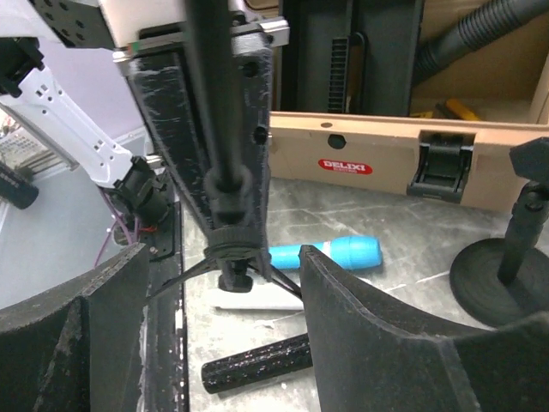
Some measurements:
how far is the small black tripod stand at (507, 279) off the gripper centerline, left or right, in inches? Right 12.0 in
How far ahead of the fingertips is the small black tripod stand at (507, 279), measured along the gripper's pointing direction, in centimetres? 11.9 cm
